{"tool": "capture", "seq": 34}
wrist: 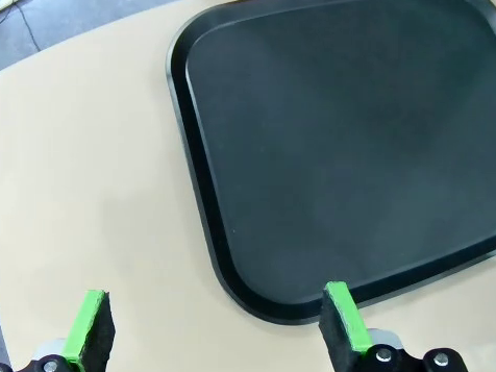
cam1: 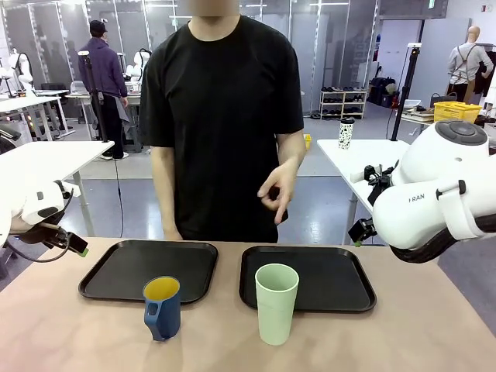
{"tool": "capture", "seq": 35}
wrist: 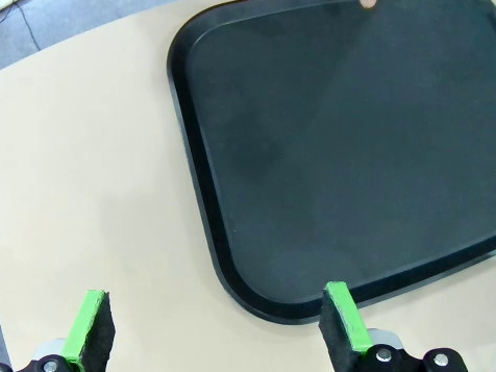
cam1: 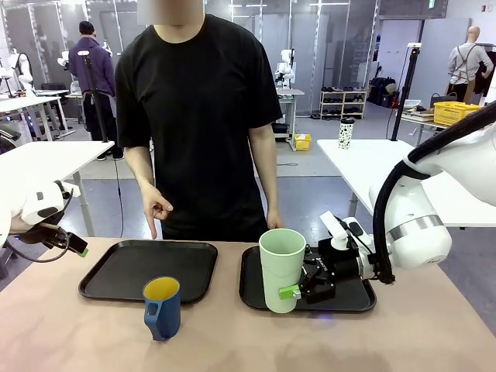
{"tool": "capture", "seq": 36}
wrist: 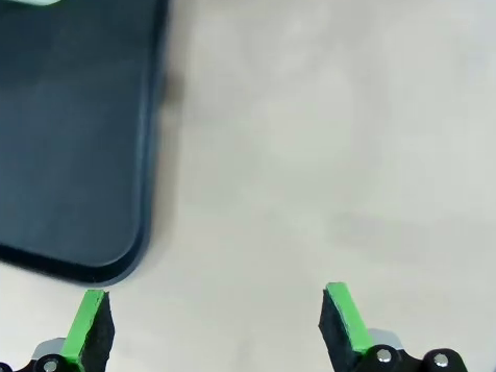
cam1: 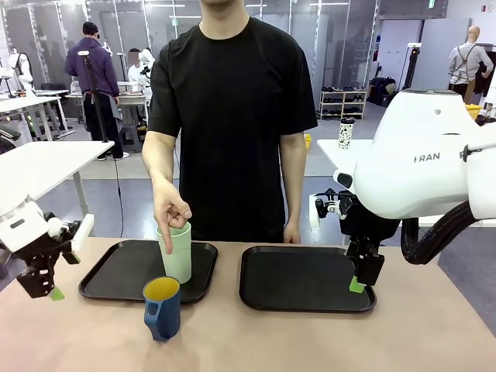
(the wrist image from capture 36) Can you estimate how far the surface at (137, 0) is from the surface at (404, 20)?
185 mm
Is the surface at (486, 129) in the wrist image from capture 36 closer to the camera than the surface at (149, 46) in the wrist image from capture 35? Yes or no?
yes
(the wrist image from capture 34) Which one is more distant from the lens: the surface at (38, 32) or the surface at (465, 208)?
the surface at (38, 32)
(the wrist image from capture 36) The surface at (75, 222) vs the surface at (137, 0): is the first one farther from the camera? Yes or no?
yes
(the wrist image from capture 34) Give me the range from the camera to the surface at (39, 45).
1331 mm
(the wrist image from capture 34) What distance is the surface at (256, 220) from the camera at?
278 mm
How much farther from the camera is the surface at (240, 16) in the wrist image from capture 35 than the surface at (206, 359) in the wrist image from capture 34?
50 mm
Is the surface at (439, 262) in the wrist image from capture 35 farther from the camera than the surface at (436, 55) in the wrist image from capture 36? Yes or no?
yes
